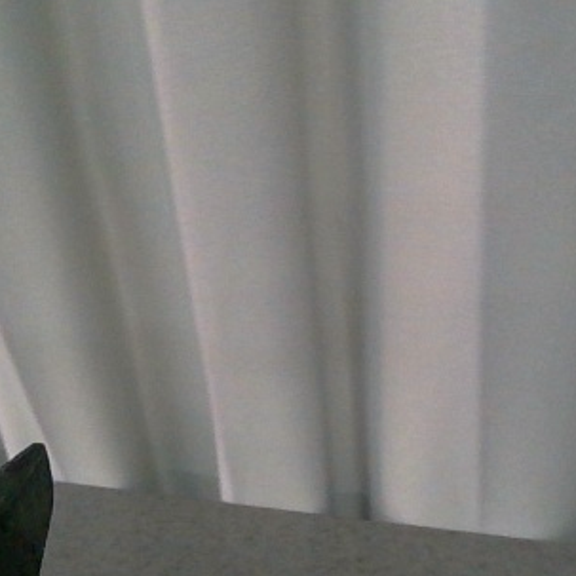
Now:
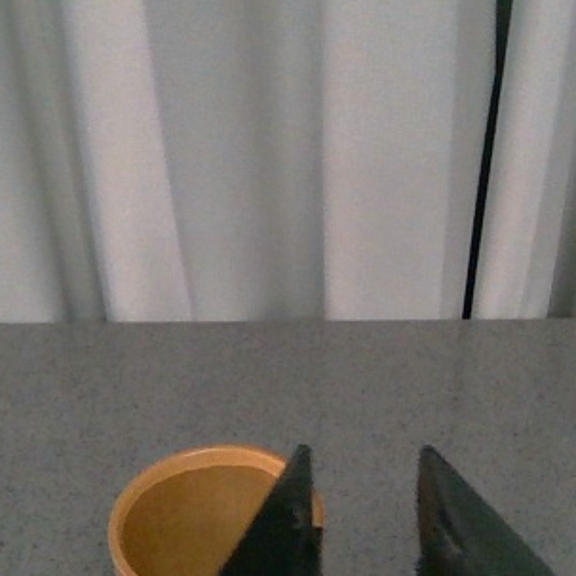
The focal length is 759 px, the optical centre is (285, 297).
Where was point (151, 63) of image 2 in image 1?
[475, 275]
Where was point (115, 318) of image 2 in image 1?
[385, 515]
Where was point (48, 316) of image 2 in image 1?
[311, 507]
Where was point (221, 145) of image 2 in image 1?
[546, 359]
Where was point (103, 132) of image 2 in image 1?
[401, 335]
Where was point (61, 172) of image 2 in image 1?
[340, 358]
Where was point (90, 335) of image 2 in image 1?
[361, 543]
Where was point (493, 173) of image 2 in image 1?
out of view
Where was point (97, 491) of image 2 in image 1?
out of view
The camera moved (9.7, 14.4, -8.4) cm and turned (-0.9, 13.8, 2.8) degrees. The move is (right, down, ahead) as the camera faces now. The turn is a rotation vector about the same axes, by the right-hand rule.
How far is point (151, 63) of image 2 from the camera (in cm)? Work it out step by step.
In image 1: (475, 275)
Lens distortion: small
With the camera's turn undone = (475, 275) rotated by (0.9, -13.8, -2.8) degrees = (287, 259)
Disparity in y = 259 - 63 = 196 px
Pixels from centre = 259 - 297 = -38 px
Depth = (focal length × move down - pixels from centre × move ahead) / disparity = (759 × 14.4 - (-38) × (-8.4)) / 196 = (10929.6 - 319.2) / 196 = 10610.4 / 196 = 54.1 cm
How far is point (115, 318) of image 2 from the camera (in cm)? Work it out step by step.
In image 1: (385, 515)
Lens distortion: small
With the camera's turn undone = (385, 515) rotated by (0.9, -13.8, -2.8) degrees = (212, 501)
Disparity in y = 501 - 318 = 183 px
Pixels from centre = 501 - 297 = 204 px
Depth = (focal length × move down - pixels from centre × move ahead) / disparity = (759 × 14.4 - 204 × (-8.4)) / 183 = (10929.6 - (-1713.6)) / 183 = 12643.2 / 183 = 69.1 cm
